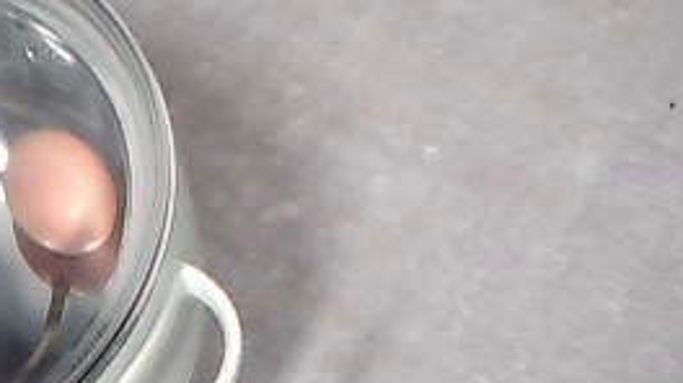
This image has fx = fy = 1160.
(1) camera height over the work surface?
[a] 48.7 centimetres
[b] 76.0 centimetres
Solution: [a]
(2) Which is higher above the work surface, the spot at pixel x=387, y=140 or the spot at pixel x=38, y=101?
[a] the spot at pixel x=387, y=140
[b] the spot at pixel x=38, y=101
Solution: [b]
